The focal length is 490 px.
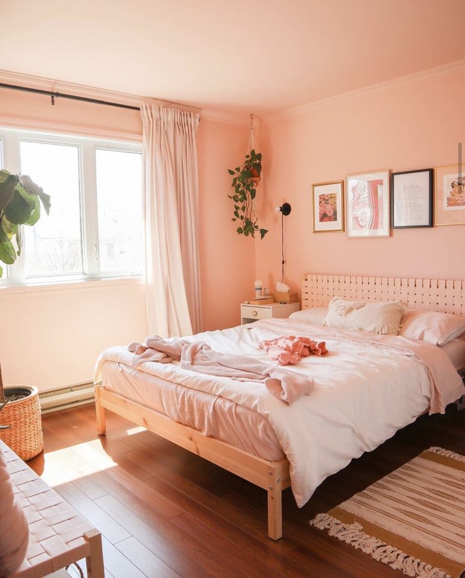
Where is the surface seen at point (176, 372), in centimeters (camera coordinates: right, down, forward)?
(-32, 48, 277)

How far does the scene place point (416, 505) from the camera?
2420 mm

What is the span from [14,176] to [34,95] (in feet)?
6.30

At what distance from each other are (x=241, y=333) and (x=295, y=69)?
2.11m

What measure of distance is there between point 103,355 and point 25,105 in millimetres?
2078

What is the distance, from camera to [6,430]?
3021 mm

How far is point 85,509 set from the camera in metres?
2.49

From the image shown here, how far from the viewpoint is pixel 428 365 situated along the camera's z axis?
3.06 m

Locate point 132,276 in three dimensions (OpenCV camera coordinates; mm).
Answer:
(-938, -116, 4578)

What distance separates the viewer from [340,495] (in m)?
2.52

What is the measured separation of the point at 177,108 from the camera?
15.2ft

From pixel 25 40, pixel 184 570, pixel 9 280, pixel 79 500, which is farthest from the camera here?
pixel 9 280

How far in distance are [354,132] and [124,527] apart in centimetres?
368

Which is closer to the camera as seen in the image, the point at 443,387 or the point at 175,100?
the point at 443,387

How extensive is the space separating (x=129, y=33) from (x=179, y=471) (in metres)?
2.69

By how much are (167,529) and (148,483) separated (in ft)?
1.55

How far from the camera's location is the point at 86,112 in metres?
4.14

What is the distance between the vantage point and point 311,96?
4469mm

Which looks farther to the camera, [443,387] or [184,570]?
[443,387]

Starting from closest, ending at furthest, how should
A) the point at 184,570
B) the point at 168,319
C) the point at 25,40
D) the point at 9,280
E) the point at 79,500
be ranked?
the point at 184,570, the point at 79,500, the point at 25,40, the point at 9,280, the point at 168,319

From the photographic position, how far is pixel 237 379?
2580 mm

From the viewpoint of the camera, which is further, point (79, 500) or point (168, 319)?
point (168, 319)

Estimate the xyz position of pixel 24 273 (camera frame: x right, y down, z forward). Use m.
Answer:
(-1.70, -0.13, 3.97)
